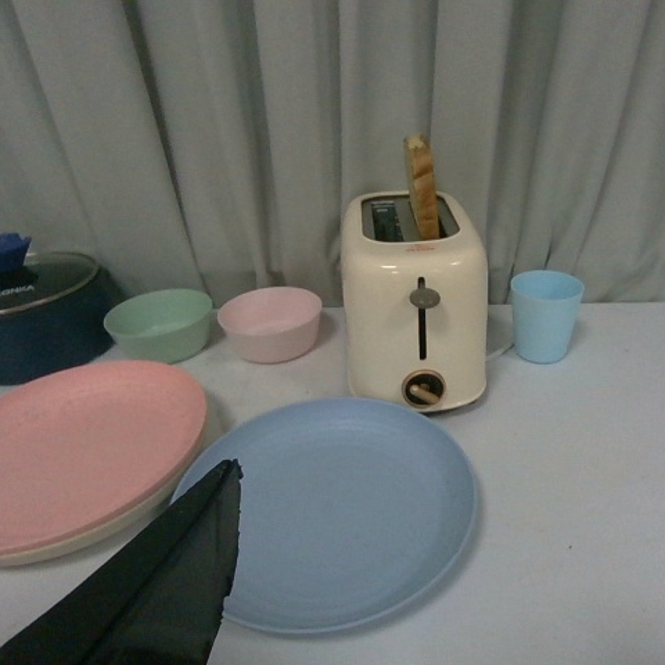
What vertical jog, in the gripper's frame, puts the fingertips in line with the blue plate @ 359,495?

Down 25.5cm

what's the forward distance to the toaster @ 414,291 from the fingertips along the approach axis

32.8cm

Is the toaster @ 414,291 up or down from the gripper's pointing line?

Down

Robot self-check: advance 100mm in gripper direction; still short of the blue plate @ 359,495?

Yes

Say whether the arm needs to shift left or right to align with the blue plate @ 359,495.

Left

